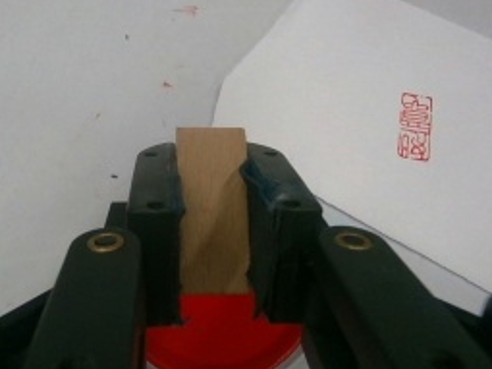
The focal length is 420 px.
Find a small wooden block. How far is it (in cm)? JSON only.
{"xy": [211, 147], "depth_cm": 10.0}
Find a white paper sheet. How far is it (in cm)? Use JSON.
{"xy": [371, 82], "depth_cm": 18.7}
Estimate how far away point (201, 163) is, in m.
0.100
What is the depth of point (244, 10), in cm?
20.2
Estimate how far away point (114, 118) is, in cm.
18.6
